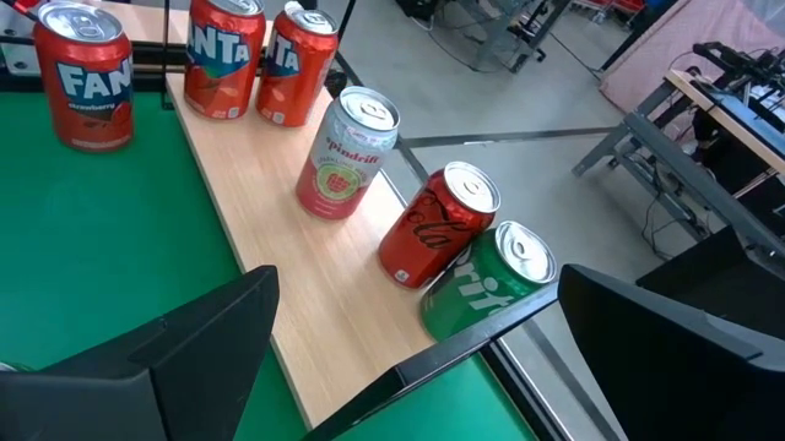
[request] If the wrist camera were rolled a half turn about its viewing axis before the shot, which side of the pale can at 344,153 would the green Sprite can at 485,288 appear on, left or right?
[reply] Left.
[request] If the pale can at 344,153 rolls and bumps the green Sprite can at 485,288, does the green Sprite can at 485,288 get pushed left or right as the camera sees it?
[reply] Right.
